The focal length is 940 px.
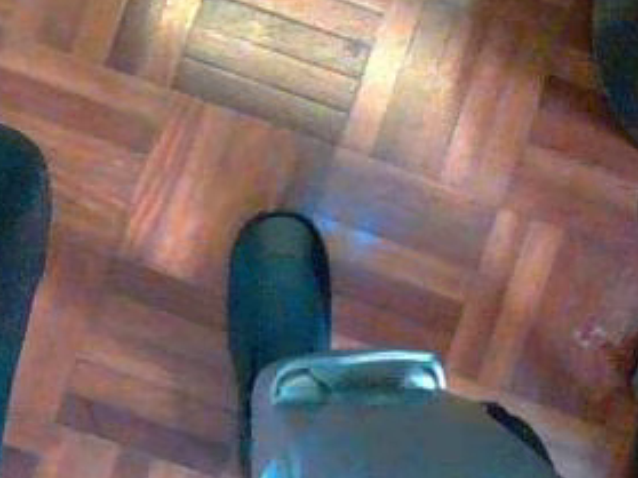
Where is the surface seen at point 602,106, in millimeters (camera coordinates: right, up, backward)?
(201, 95, -654)

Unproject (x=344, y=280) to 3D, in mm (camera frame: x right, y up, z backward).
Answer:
(17, -27, -655)

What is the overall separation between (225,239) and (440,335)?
16.5cm

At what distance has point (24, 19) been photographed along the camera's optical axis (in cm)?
61.6

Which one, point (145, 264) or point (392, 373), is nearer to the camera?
point (392, 373)

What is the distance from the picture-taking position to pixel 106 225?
25.11 inches

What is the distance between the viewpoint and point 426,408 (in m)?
0.284

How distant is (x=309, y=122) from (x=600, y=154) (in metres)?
0.207

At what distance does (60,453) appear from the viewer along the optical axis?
25.74 inches

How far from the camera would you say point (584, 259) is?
0.665 m

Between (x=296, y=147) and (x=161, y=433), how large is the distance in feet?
0.720

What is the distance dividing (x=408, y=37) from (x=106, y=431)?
0.345 metres

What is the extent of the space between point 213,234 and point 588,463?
310 mm

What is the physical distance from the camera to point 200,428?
658 mm

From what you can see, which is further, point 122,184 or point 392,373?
point 122,184

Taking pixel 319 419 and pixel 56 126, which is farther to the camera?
pixel 56 126

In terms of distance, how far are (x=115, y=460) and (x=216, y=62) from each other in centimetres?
28.5

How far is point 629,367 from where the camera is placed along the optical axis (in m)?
0.675

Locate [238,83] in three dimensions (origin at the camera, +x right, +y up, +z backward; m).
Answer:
(-0.056, 0.109, -0.633)

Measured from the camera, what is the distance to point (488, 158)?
0.653 metres

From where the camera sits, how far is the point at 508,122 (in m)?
0.651

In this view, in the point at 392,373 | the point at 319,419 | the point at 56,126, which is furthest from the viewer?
the point at 56,126

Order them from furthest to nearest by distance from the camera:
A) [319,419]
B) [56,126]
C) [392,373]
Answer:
[56,126] → [392,373] → [319,419]
